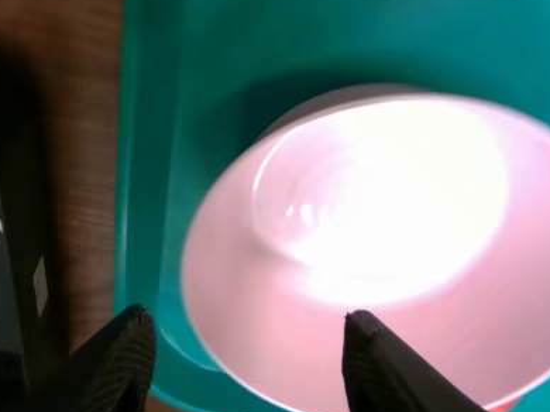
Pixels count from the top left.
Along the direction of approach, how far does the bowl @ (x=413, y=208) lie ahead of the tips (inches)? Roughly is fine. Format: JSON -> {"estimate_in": 2}
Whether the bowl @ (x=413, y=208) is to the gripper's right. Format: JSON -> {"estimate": true}
